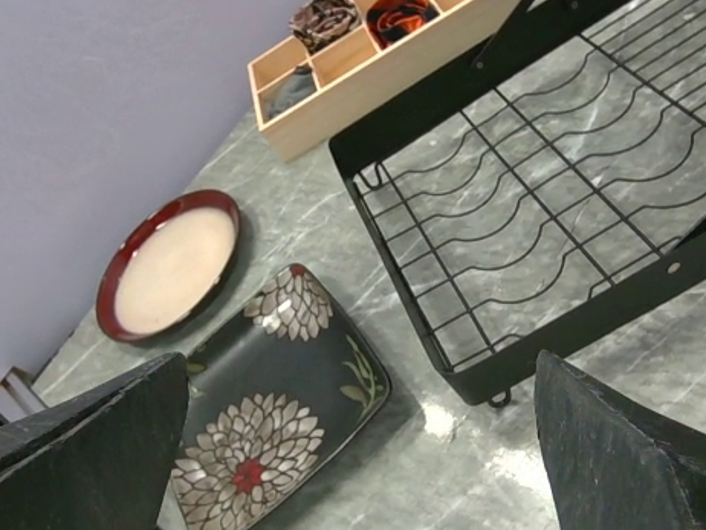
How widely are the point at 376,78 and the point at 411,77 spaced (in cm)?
3.9

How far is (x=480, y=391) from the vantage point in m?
0.377

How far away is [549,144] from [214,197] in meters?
0.385

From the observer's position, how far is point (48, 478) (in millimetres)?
89

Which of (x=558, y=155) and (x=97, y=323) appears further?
(x=97, y=323)

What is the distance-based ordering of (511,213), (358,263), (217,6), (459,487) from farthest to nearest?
(217,6) > (358,263) > (511,213) > (459,487)

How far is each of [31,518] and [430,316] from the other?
40.2 centimetres

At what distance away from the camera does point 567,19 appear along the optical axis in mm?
532

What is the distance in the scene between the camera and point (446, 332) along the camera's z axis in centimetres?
45.9

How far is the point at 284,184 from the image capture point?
68.7cm

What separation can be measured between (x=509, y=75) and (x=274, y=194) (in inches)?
11.17

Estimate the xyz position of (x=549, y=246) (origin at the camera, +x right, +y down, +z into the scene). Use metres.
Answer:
(0.150, -0.014, 0.452)

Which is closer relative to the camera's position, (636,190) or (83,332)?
(636,190)

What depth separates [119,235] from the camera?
2.611 ft

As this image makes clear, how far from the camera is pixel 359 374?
0.460 metres

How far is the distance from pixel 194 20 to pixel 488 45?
44.1cm

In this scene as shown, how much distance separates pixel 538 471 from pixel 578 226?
0.186 metres

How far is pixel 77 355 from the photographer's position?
0.701m

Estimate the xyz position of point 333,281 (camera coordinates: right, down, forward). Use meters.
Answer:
(-0.017, 0.016, 0.558)

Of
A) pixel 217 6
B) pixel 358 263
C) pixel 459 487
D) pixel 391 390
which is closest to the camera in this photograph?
pixel 459 487

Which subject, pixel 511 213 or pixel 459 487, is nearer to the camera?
pixel 459 487

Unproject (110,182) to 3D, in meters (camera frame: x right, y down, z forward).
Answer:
(-0.304, -0.103, 0.772)

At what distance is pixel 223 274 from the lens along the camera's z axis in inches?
24.60
